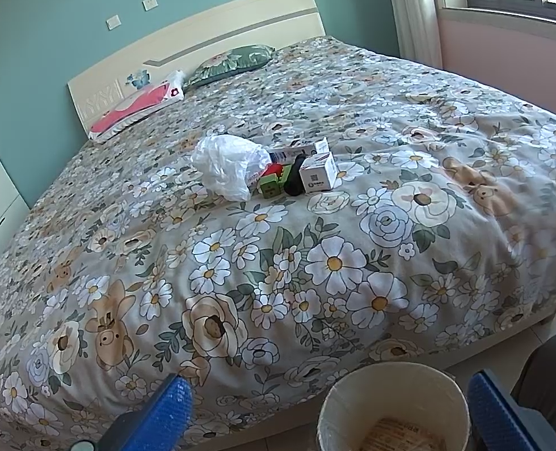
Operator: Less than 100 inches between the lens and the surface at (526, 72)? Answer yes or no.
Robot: yes
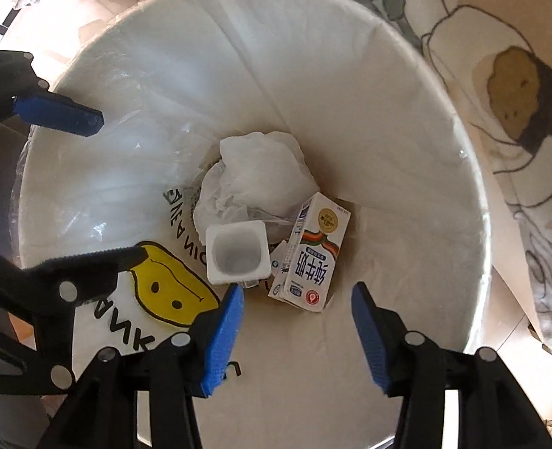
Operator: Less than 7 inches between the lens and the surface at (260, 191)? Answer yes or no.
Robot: no
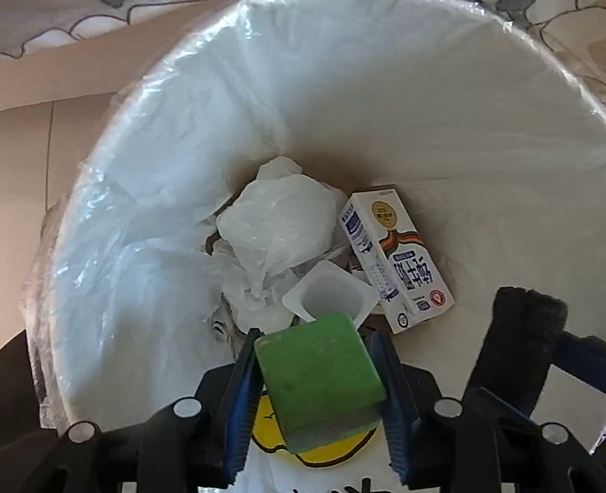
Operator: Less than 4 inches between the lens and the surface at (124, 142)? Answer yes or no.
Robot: yes
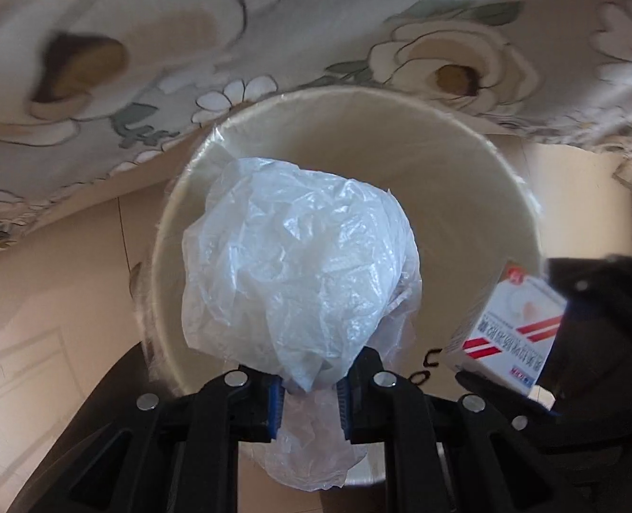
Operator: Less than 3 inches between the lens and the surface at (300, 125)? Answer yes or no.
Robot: no
